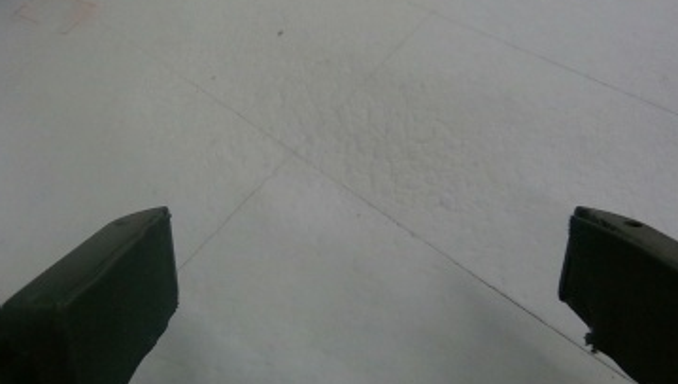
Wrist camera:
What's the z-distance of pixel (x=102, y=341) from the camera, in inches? Pixel (x=102, y=341) sits about 2.5 in away.
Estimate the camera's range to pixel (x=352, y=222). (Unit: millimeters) Estimated at 146 mm.
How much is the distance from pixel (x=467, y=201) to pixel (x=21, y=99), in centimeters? Straight line: 20.7 cm.
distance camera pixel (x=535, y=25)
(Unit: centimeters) Maybe 18.0 cm.
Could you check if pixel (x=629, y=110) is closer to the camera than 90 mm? No.
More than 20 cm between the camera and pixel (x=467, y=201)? No.
